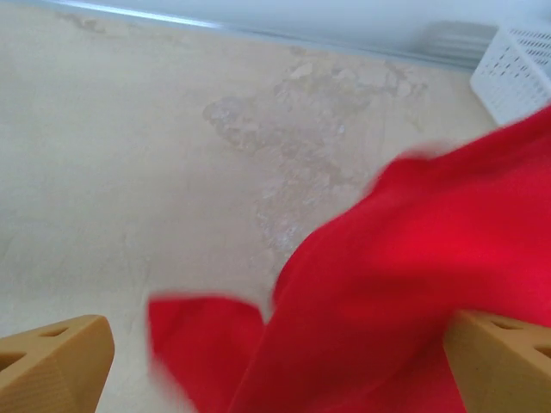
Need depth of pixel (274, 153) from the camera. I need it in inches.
15.0 inches

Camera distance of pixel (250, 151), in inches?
14.6 inches

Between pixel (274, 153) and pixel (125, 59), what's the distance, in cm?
20.2 centimeters

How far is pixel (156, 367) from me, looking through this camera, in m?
0.246 meters

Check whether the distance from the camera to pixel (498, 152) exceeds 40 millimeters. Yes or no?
yes

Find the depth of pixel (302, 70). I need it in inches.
18.5 inches

